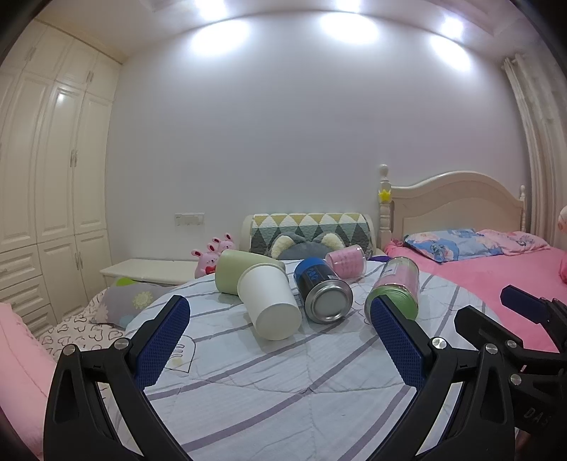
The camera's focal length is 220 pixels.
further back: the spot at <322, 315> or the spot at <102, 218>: The spot at <102, 218>.
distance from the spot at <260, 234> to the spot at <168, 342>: 111.1 centimetres.
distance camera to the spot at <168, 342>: 8.2 centimetres.
